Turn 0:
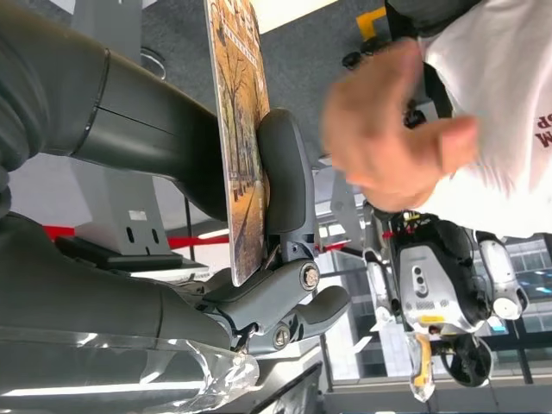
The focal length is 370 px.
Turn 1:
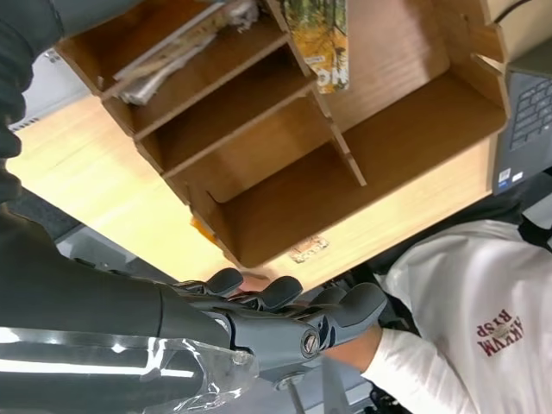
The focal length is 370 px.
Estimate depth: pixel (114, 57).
0.20 m.

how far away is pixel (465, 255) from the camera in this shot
0.79 m.

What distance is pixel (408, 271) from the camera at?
0.91 m.

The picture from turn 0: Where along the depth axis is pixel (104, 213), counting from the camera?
1.03 m.

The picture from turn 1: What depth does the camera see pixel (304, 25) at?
0.23 m.

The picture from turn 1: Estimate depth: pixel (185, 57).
0.20 m.

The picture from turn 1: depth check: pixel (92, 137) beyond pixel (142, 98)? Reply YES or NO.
YES.

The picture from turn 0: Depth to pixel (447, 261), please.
1.63 m.

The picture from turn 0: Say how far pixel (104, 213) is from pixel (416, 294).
1.34 m.

